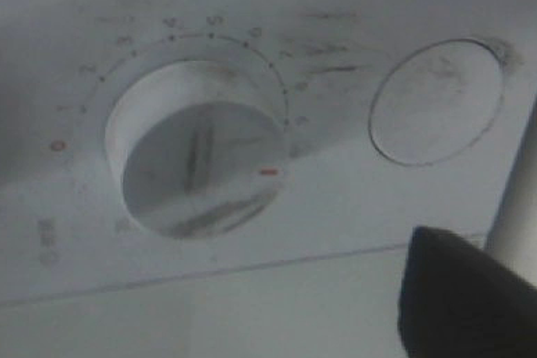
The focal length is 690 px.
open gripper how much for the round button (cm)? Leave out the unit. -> 3.4
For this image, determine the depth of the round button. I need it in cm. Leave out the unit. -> 16.6
